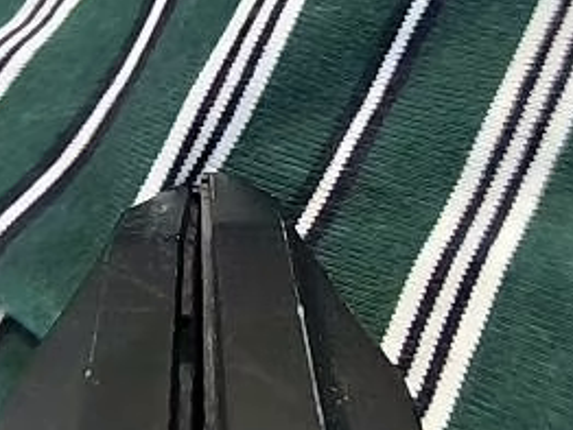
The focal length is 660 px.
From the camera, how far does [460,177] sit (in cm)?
9.7

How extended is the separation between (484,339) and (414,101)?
34mm

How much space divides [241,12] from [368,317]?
0.05m

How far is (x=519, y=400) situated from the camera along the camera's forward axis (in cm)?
8.8

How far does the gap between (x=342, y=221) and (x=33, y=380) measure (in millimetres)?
51

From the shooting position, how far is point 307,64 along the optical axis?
10.4 centimetres

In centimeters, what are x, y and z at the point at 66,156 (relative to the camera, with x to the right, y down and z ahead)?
(-3.6, -1.0, 10.4)

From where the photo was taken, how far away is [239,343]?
63mm

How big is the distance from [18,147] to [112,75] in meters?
0.02

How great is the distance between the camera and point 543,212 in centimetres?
9.5

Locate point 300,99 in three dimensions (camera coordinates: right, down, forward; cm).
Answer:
(0.2, -1.8, 10.3)

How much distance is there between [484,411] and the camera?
0.09 m

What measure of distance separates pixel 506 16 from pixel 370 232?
0.04m

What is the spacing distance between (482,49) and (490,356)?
4.2 cm

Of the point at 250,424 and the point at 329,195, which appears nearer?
the point at 250,424

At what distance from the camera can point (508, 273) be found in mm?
93

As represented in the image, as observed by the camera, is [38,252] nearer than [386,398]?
No

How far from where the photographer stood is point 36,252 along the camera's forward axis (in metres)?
0.10

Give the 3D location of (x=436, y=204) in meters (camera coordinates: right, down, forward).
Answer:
(0.020, -0.002, 0.096)

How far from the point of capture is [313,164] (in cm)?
10.0

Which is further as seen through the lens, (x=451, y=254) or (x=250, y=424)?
(x=451, y=254)
